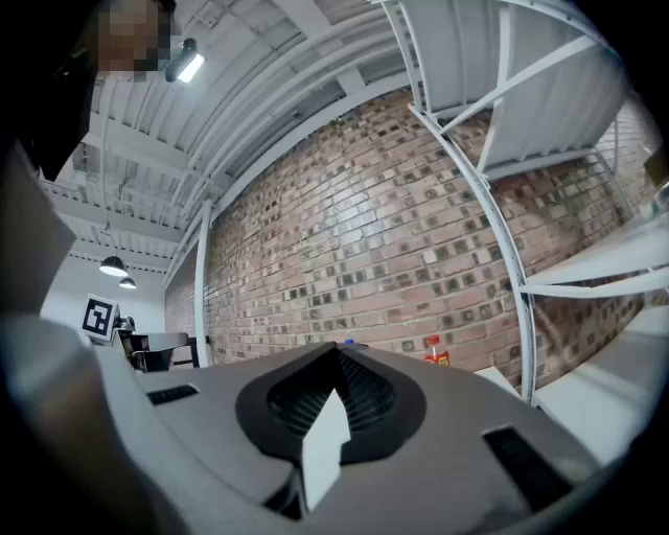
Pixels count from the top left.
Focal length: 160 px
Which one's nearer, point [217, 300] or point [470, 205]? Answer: Point [470, 205].
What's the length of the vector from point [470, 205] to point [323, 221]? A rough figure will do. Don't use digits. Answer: Twenty-seven inches.
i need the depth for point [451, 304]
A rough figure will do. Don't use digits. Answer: Nineteen inches.
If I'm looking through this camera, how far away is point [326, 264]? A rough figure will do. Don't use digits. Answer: Thirty inches.
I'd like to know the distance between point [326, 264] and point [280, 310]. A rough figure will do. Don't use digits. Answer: Sixteen inches.
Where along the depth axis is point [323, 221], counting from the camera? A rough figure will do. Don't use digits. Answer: Thirty-two inches.
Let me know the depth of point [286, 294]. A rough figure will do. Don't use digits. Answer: Thirty-four inches.
